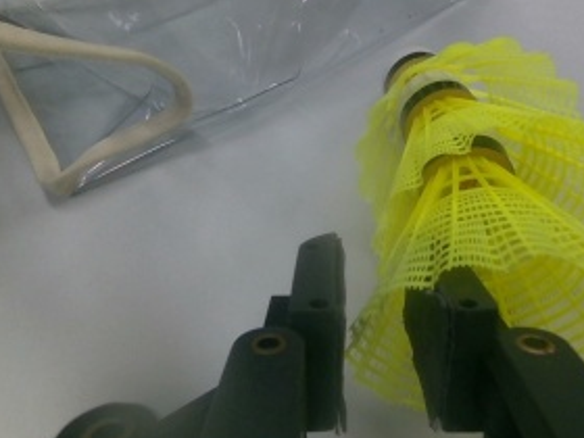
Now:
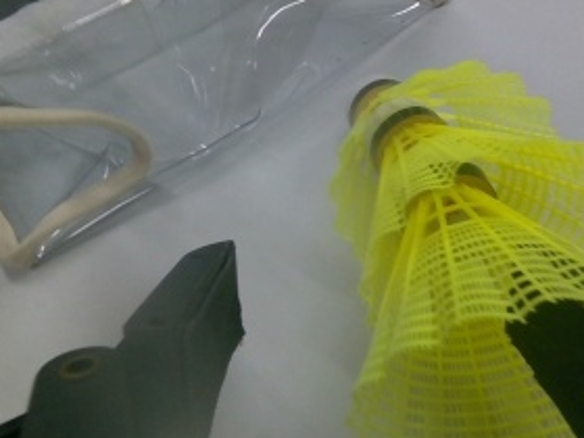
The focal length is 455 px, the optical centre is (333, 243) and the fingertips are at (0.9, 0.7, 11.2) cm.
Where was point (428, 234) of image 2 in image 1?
[440, 198]
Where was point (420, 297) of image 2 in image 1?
[421, 248]
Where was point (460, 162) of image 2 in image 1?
[479, 131]
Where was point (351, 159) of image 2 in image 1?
[381, 125]
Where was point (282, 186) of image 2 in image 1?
[312, 146]
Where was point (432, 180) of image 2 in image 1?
[451, 146]
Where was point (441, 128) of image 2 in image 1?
[470, 102]
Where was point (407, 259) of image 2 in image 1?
[418, 218]
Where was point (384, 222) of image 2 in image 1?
[402, 182]
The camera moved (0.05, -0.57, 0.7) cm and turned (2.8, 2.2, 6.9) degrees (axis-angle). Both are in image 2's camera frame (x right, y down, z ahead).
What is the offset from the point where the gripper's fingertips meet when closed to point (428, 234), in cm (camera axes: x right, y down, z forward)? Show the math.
Match in image 1: (440, 198)
Lens distortion: small
With the camera's turn undone = (440, 198) rotated by (-2.8, -2.2, -6.9) degrees = (417, 209)
Parallax in y = 209 - 234 = -25 px
Pixels from centre = 209 - 243 = -34 px
Depth = (focal length * move down - pixels from centre * move ahead) / parallax = (455 * (-0.57) - (-34) * 0.7) / (-25) = (-259.35 - (-23.8)) / (-25) = -235.55 / (-25) = 9.4 cm
Right of the camera = (x - centre x) * depth / focal length = (428 - 333) * 9.4 / 455 = 2.0 cm
Down from the camera = (y - centre y) * depth / focal length = (234 - 243) * 9.4 / 455 = -0.2 cm
From the fingertips = (right, down, depth) - fingertips = (2.0, -0.2, 9.4) - (0.9, 0.7, 11.2) = (1.1, -0.9, -1.8) cm
If I closed now, would that point be between the fingertips? maybe
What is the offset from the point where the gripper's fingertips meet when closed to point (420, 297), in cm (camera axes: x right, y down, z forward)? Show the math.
Match in image 1: (421, 248)
Lens distortion: small
With the camera's turn undone = (421, 248) rotated by (-2.8, -2.2, -6.9) degrees = (404, 261)
Parallax in y = 261 - 297 = -36 px
Pixels from centre = 261 - 243 = 18 px
Depth = (focal length * move down - pixels from centre * move ahead) / parallax = (455 * (-0.57) - 18 * 0.7) / (-36) = (-259.35 - 12.6) / (-36) = -271.95 / (-36) = 7.6 cm
Right of the camera = (x - centre x) * depth / focal length = (420 - 333) * 7.6 / 455 = 1.5 cm
Down from the camera = (y - centre y) * depth / focal length = (297 - 243) * 7.6 / 455 = 0.9 cm
From the fingertips = (right, down, depth) - fingertips = (1.5, 0.9, 7.6) - (0.9, 0.7, 11.2) = (0.6, 0.2, -3.6) cm
If I closed now, would that point be between the fingertips? maybe
